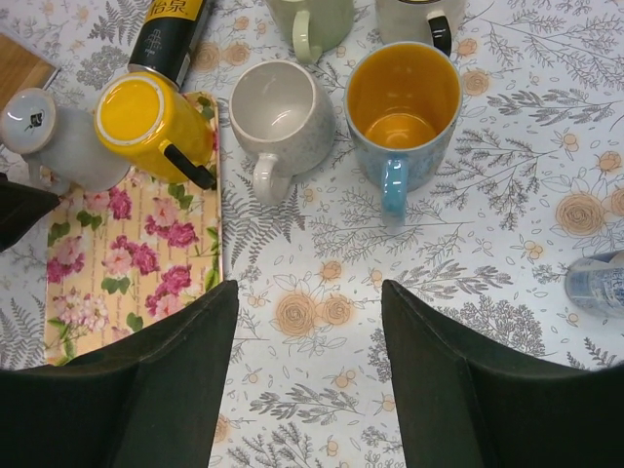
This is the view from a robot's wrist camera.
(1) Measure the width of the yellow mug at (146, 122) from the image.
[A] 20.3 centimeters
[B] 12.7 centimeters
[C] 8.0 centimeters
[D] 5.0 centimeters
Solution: C
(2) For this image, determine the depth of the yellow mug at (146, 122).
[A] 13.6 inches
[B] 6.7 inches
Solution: A
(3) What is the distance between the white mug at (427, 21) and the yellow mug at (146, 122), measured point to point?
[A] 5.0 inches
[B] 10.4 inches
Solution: B
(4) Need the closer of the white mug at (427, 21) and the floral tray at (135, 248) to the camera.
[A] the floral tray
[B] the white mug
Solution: B
